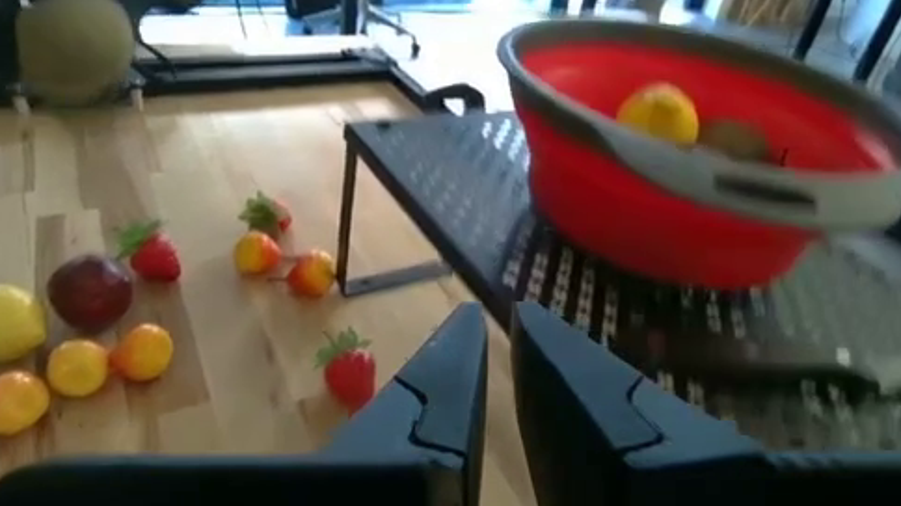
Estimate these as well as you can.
After swapping the red strawberry at x=146, y=244 with the lemon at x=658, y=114, is the lemon on the left or right side of the red strawberry at x=146, y=244, as seen by the camera?

left

Would nudging the red strawberry at x=146, y=244 rightward in the camera's view give it more room from the lemon?

no

Suppose a haze effect is added that grows stronger toward the bottom of the picture; which of the red strawberry at x=146, y=244 or the lemon looks hazier?

the red strawberry

